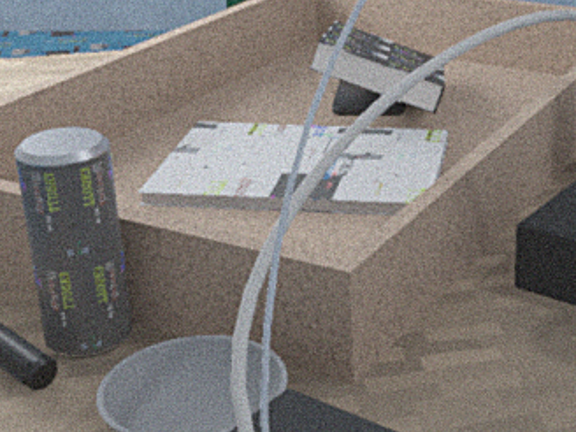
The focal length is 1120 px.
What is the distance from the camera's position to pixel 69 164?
2.170 ft

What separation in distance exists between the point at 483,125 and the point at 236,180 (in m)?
0.26

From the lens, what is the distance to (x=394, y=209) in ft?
2.84

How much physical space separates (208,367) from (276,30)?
630 mm

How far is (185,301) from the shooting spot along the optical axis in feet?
2.36

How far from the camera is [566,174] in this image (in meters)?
0.93

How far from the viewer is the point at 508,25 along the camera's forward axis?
640 millimetres

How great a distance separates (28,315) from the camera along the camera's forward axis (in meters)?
0.77

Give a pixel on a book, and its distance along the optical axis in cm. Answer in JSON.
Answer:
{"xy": [266, 157], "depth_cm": 95.8}

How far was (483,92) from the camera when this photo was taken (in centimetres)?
111.5

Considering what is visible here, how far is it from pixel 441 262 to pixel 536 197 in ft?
0.58

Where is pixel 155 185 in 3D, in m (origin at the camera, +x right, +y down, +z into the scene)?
(-0.104, -0.025, 0.918)

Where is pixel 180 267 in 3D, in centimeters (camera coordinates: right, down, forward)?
(-6.5, 3.2, 71.0)

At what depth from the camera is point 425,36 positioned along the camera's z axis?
122.3cm
